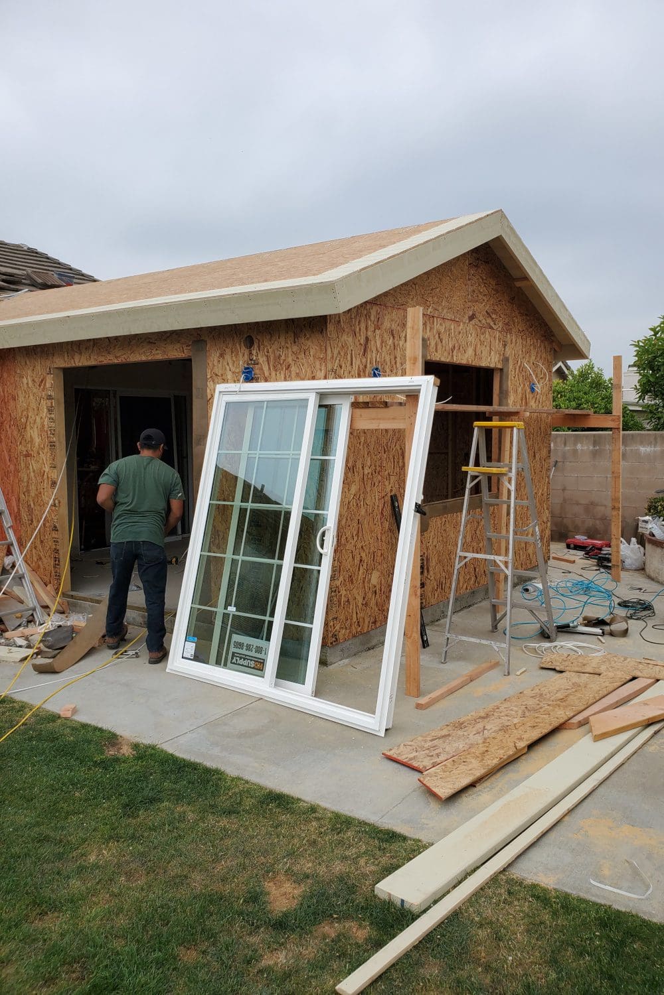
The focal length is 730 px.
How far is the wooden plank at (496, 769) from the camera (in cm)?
427.0
